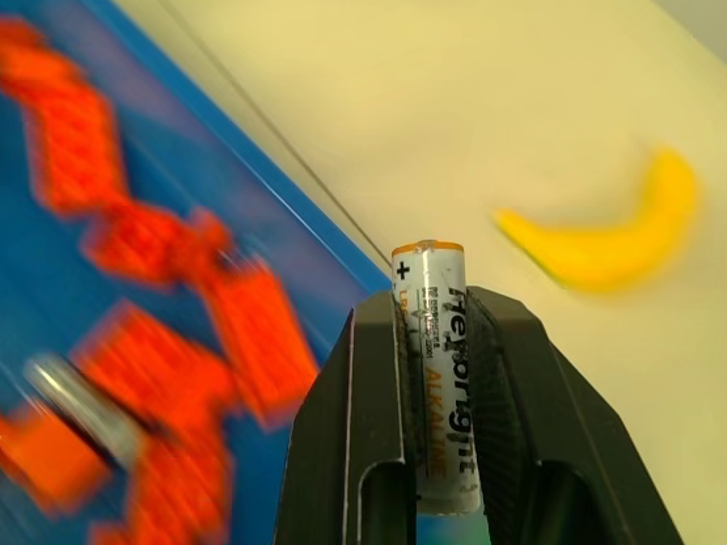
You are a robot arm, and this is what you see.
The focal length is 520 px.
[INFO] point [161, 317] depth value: 20.5cm
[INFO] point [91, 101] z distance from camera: 23.3cm
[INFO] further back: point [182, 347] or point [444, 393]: Point [182, 347]
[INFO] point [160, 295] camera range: 20.8cm
